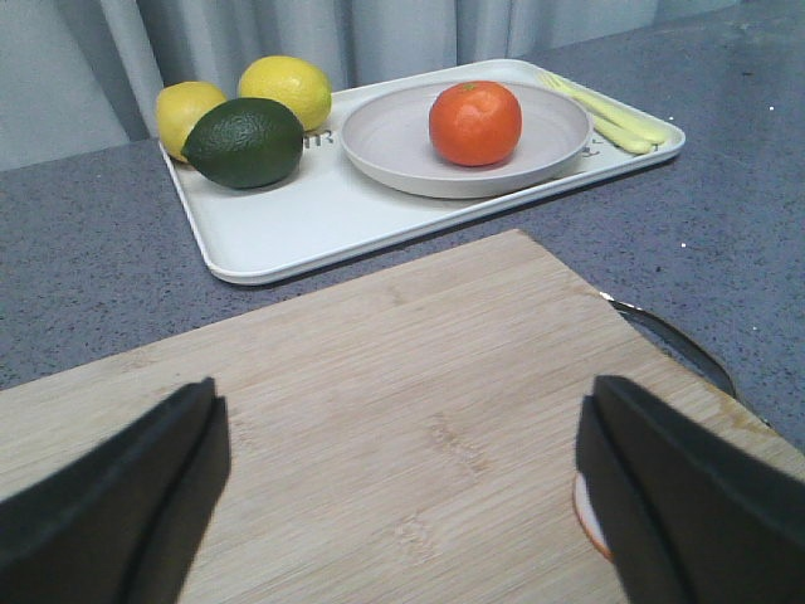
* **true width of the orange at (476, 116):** 67 mm.
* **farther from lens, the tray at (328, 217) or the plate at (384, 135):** The plate.
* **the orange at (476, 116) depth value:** 440 mm.
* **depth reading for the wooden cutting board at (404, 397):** 280 mm.
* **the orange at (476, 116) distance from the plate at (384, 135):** 124 mm.
